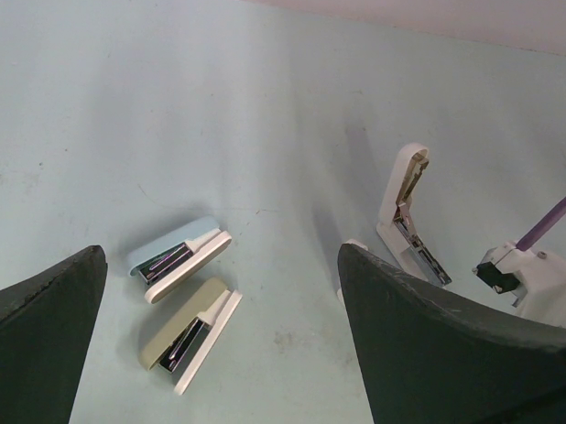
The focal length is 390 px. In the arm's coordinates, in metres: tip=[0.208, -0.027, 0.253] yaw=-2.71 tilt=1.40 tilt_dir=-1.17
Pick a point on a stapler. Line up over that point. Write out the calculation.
Stapler: pixel (201, 318)
Spot straight below the gripper: (185, 352)
Offset right in the image ≈ 0.014 m
Offset up in the image ≈ 0.030 m
Image right, in the arm's axes = (cos(yaw), sin(yaw)) = (cos(-2.71), sin(-2.71)) = (-0.908, -0.418)
Image up, in the arm's axes = (-sin(yaw), cos(yaw)) = (0.418, -0.908)
Move = offset right · image right + offset up · image up = 0.014 · (-0.908, -0.418) + 0.030 · (0.418, -0.908) = (0.000, -0.033) m
Goal = tip + move = (0.208, -0.027) + (0.000, -0.033) = (0.208, -0.060) m
Length of the move = √(0.000² + (-0.033)²) = 0.033 m
Lined up to begin with (within 0.02 m)? 0.033 ≥ 0.02, so no
